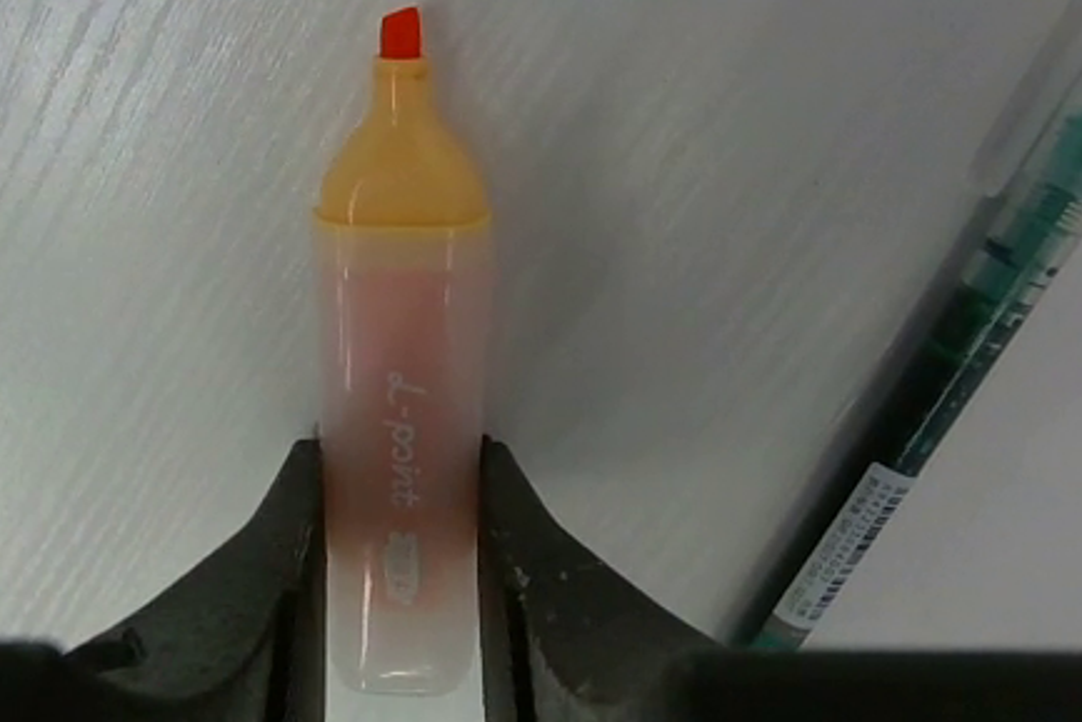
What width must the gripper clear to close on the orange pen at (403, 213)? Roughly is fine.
2 centimetres

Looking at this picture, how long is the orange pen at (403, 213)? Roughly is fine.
10 centimetres

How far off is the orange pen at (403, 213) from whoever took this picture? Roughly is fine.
12 centimetres

